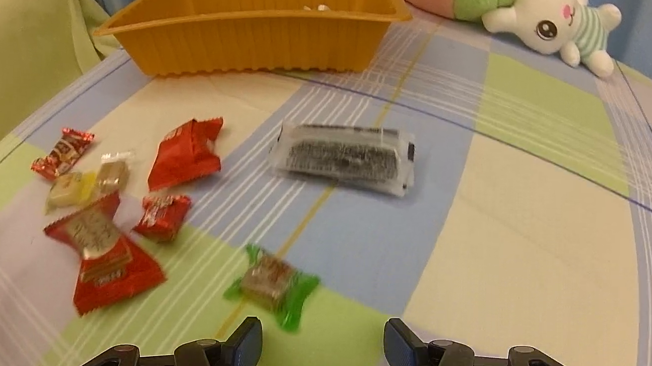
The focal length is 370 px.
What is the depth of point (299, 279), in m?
0.18
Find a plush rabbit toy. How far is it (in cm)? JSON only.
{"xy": [536, 5], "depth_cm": 33.4}
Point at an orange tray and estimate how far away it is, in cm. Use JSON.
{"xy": [254, 38], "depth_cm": 27.3}
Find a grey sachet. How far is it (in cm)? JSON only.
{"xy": [346, 159], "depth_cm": 21.8}
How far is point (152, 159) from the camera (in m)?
0.25
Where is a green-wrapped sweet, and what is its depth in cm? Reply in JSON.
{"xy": [272, 284], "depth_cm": 17.2}
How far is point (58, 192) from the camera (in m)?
0.21
